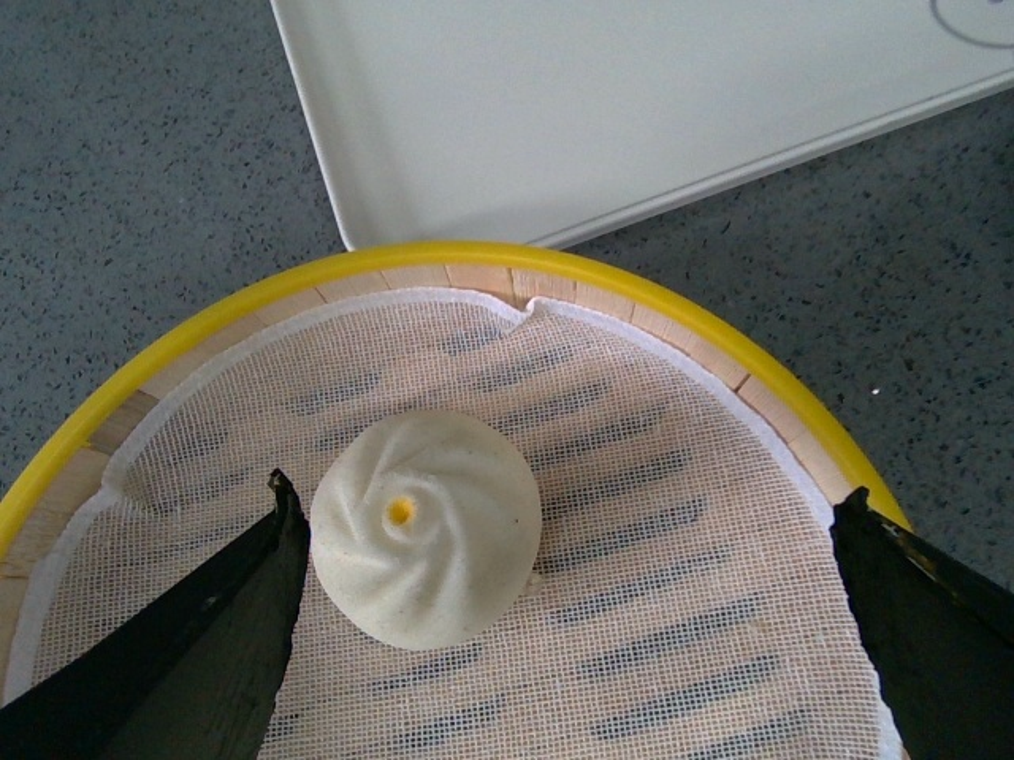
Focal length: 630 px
Hey, how wide's the bun at pixel <423, 532> in cm? Use a full sentence.
The bun at pixel <423, 532> is approximately 5.6 centimetres in width.
Compute the depth of the bun at pixel <423, 532> in camera coordinates. Answer in cm. Use a full sentence.
The distance between the lens and the bun at pixel <423, 532> is 14.0 centimetres.
